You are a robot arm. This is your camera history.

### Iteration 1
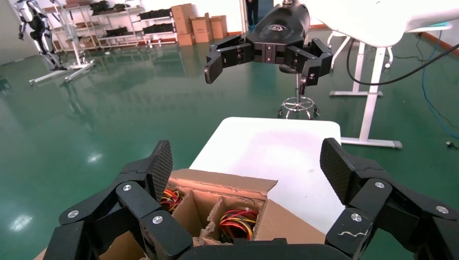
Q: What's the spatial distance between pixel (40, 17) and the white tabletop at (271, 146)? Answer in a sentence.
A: The segment joining pixel (40, 17) and the white tabletop at (271, 146) has a length of 5.38m.
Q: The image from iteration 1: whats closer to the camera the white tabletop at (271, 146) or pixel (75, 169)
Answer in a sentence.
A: Between the white tabletop at (271, 146) and pixel (75, 169), the lens is nearest to the white tabletop at (271, 146).

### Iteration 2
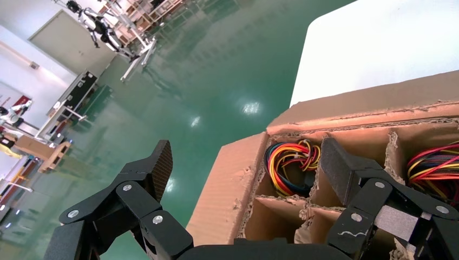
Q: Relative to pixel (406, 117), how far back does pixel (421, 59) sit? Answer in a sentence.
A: The camera's distance to pixel (421, 59) is greater than its distance to pixel (406, 117) by 0.35m.
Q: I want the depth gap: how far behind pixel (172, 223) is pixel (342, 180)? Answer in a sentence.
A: From the viewpoint, pixel (342, 180) is farther than pixel (172, 223) by approximately 0.04m.
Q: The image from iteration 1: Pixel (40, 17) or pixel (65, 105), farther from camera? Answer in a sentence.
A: Between pixel (40, 17) and pixel (65, 105), the greater distance from the camera belongs to pixel (40, 17).
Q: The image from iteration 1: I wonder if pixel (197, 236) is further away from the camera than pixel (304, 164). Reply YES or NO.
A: NO
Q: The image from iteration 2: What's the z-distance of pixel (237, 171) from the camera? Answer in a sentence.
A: Pixel (237, 171) lies at roughly 0.37m from the camera.
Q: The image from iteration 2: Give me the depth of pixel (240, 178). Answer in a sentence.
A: Measured from the camera, pixel (240, 178) is 0.35m away.
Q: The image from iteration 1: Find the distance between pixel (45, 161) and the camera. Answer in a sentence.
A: From where the picture was taken, pixel (45, 161) is about 2.37m away.
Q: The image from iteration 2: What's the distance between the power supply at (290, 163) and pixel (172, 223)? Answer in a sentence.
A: The distance from the power supply at (290, 163) to pixel (172, 223) is 0.29m.
